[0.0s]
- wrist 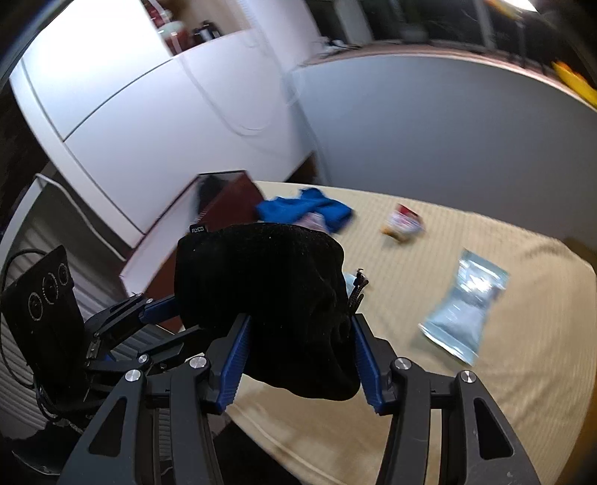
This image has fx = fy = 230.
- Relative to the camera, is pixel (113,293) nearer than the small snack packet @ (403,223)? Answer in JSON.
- {"result": false}
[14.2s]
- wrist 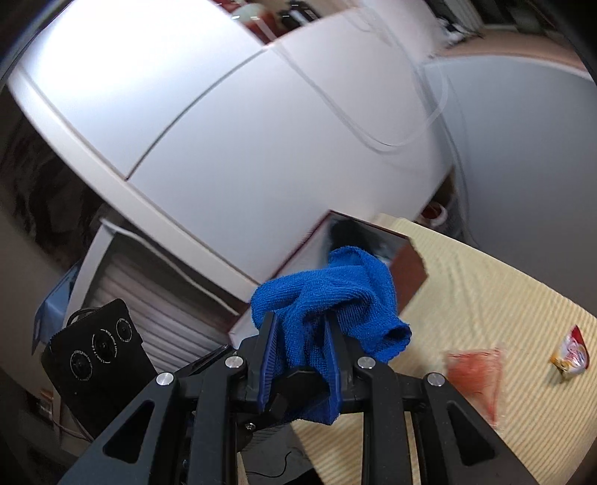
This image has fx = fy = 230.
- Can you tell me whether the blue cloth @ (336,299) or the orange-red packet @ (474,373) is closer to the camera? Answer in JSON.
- {"result": "blue cloth"}
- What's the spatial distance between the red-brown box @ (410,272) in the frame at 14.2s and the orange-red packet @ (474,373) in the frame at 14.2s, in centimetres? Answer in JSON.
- {"result_cm": 16.0}
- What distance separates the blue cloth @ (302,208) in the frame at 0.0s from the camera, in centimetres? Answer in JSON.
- {"result_cm": 33.0}
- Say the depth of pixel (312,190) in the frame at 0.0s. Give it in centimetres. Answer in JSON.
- {"result_cm": 40.2}
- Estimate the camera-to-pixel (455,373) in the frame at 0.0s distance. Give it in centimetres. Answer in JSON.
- {"result_cm": 17.2}
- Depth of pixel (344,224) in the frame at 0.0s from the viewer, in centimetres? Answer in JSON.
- {"result_cm": 34.9}
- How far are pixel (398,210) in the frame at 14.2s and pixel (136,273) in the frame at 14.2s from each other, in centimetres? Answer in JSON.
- {"result_cm": 62.5}
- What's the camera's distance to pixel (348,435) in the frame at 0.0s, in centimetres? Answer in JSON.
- {"result_cm": 17.7}
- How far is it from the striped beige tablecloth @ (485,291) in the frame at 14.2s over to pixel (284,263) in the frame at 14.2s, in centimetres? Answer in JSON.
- {"result_cm": 33.1}
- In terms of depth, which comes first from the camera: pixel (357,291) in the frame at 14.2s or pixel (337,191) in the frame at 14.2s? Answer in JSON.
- {"result": "pixel (357,291) in the frame at 14.2s"}
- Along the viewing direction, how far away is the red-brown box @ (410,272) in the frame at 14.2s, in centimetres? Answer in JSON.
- {"result_cm": 28.5}
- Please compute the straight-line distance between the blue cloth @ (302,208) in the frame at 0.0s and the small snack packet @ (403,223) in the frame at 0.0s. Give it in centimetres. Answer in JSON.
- {"result_cm": 14.5}
